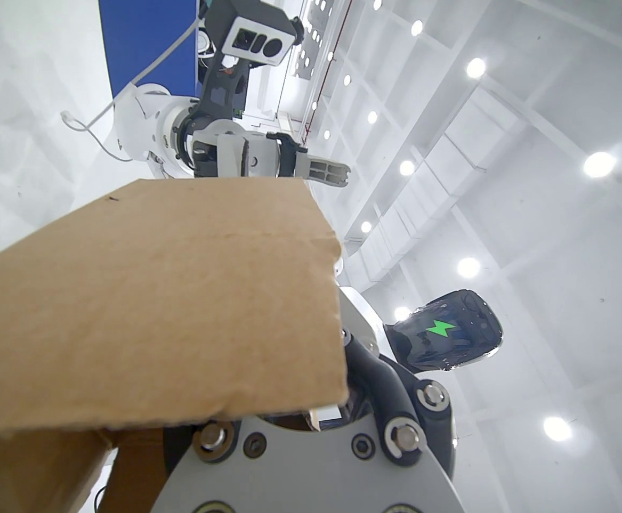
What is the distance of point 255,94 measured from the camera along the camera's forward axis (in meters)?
7.298

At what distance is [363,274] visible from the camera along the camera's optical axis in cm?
616.4

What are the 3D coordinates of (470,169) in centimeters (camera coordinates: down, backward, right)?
(-158.2, -463.1, 289.6)

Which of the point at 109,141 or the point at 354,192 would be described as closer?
the point at 109,141

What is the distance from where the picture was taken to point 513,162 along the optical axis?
13.251 feet

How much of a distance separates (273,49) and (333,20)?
28.214ft

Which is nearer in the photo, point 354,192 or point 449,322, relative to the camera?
point 449,322

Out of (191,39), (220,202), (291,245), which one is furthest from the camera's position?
(191,39)

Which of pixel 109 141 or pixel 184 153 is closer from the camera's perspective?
pixel 184 153

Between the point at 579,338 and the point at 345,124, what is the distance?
21.816 ft

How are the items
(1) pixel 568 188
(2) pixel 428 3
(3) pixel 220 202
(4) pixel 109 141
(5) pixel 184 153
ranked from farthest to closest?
(2) pixel 428 3 > (1) pixel 568 188 > (4) pixel 109 141 > (5) pixel 184 153 > (3) pixel 220 202

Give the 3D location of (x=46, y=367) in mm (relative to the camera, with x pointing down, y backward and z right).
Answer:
(24, -50, -57)

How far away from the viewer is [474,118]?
179.83 inches

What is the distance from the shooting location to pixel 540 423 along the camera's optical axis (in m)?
3.318

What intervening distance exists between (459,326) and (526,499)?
522.5 centimetres

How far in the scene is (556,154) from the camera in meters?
3.535

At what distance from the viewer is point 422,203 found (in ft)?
16.519

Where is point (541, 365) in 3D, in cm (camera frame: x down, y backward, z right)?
(156.7, -344.9, 332.8)

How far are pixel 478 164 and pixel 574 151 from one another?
4.498ft

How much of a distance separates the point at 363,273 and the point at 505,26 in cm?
511.8

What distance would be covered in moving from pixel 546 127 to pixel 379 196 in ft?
10.464

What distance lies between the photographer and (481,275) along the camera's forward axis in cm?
431.6

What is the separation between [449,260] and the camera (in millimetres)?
4783
